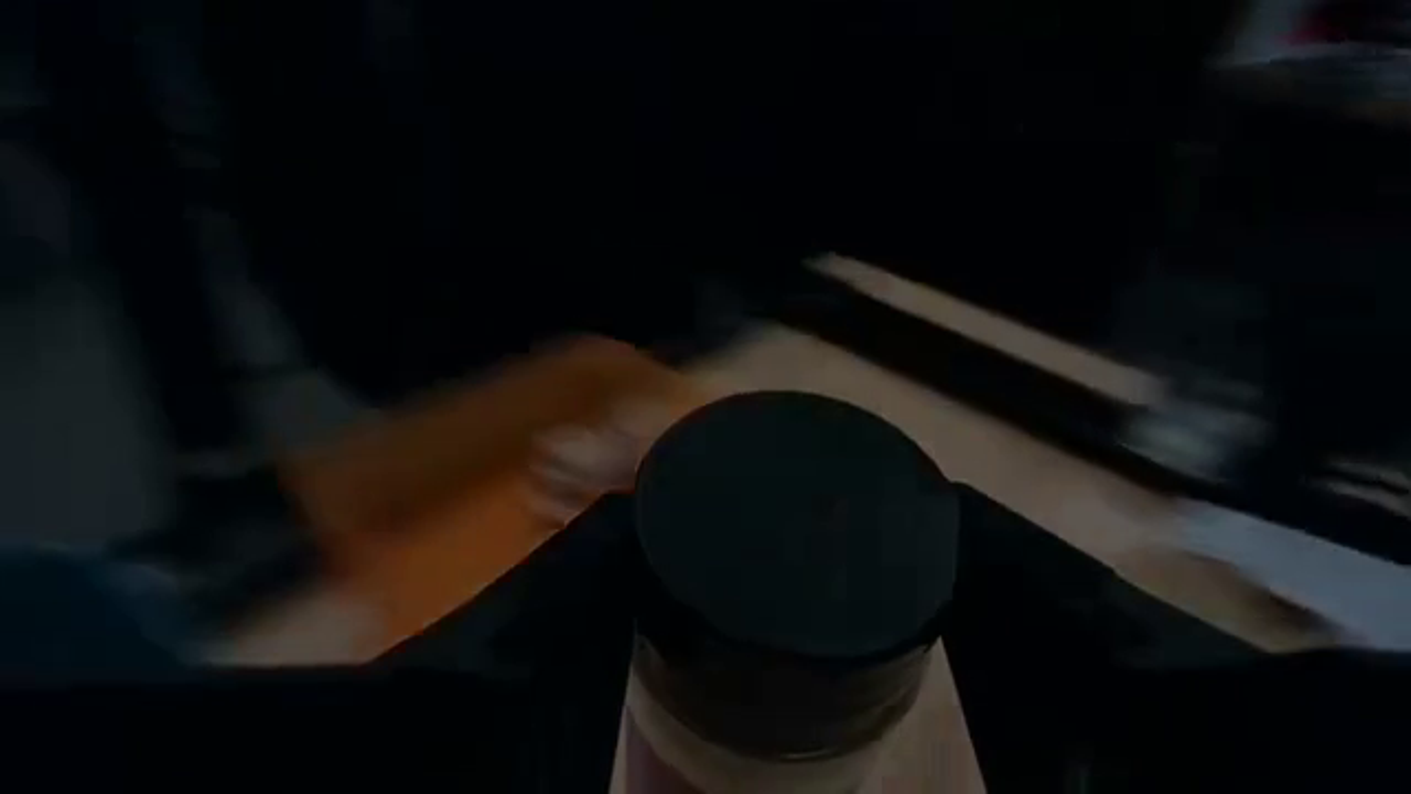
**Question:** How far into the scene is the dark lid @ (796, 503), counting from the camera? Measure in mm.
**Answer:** Maybe 90 millimeters.

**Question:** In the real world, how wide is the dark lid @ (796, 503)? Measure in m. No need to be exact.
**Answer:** It's about 0.04 meters across.

